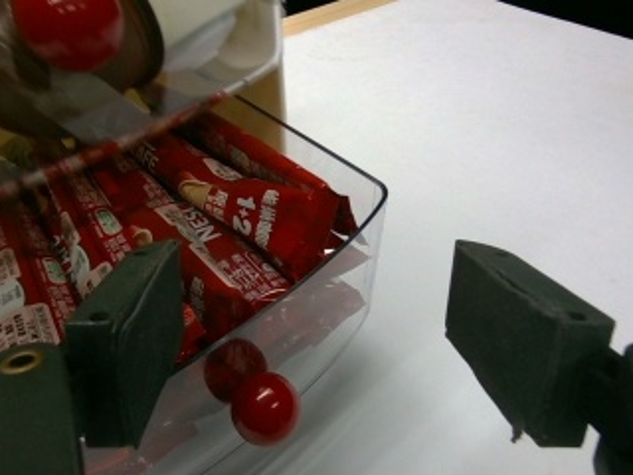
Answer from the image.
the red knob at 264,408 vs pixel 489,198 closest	red knob at 264,408
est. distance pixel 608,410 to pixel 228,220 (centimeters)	10.3
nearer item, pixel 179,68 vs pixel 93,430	pixel 93,430
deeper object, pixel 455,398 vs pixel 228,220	pixel 455,398
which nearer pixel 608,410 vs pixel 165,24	pixel 608,410
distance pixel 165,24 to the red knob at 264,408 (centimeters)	9.6
